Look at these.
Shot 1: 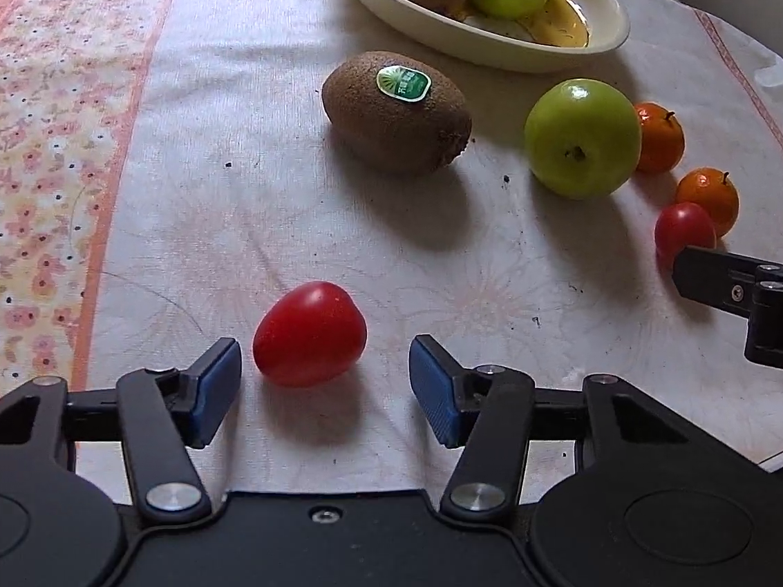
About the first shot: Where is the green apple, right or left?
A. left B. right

B.

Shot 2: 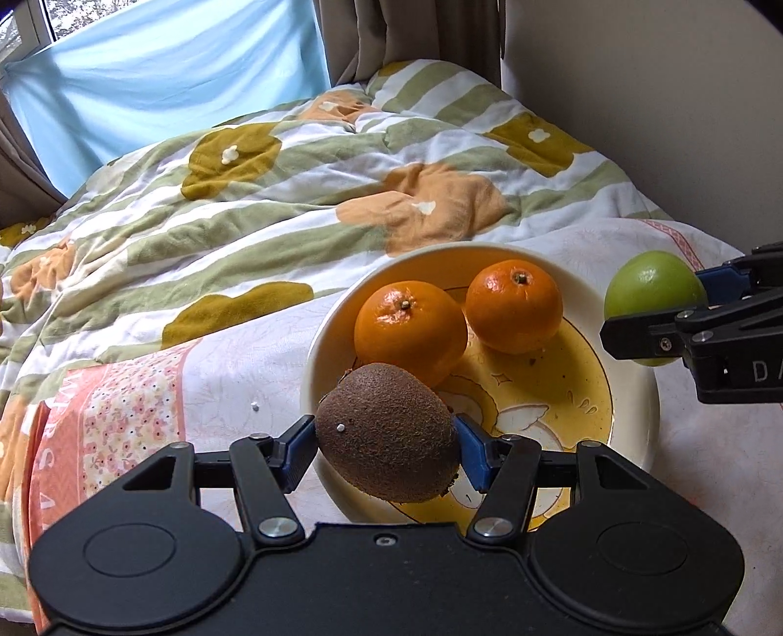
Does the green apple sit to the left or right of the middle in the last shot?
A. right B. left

A.

